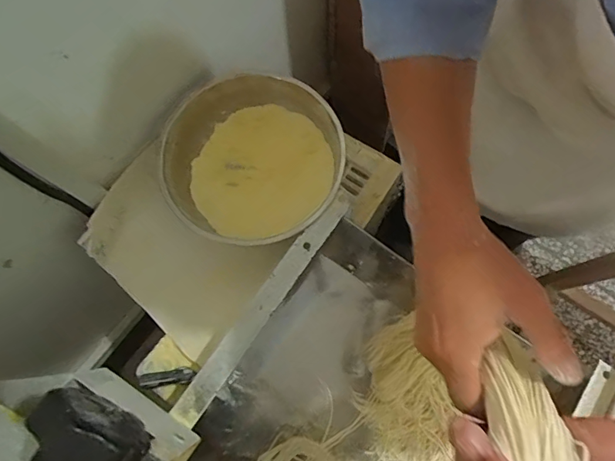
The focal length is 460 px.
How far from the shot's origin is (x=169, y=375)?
578 mm

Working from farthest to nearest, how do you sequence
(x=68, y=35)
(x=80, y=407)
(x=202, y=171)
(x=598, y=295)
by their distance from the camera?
(x=598, y=295)
(x=202, y=171)
(x=68, y=35)
(x=80, y=407)

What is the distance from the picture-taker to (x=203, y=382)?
552 mm

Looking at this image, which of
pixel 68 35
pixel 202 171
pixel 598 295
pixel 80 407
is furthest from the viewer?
pixel 598 295

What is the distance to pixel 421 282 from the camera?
274mm

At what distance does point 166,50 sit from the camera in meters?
0.591

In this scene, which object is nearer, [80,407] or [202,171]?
[80,407]

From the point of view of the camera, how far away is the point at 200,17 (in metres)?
0.606

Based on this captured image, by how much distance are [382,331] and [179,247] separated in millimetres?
317

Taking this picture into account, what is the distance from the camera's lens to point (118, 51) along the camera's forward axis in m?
0.514

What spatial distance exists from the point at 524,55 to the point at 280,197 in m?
0.383

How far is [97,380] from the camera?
1.671 feet

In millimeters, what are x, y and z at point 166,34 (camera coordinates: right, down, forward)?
(-173, -242, 570)

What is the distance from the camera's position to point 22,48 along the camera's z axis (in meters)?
0.415

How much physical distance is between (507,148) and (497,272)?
42.1cm

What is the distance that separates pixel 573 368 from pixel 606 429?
1.34 inches

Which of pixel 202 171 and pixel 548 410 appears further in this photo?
pixel 202 171

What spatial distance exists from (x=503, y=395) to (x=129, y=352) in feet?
3.427

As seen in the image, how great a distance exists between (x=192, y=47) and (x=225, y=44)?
0.250 ft

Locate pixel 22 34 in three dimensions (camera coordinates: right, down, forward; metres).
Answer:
(-0.241, -0.166, 0.399)

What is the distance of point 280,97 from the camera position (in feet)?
2.168

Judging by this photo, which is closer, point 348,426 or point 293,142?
point 348,426

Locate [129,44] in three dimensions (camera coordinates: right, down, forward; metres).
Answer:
(-0.199, -0.210, 0.523)
